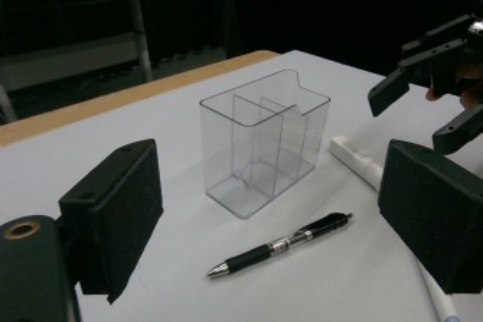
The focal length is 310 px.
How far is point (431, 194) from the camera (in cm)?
8.5
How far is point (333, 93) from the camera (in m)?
0.549
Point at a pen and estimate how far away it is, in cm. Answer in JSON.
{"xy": [278, 244], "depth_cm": 26.5}
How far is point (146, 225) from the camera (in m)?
0.097
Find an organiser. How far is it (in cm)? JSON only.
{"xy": [266, 142], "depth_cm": 26.1}
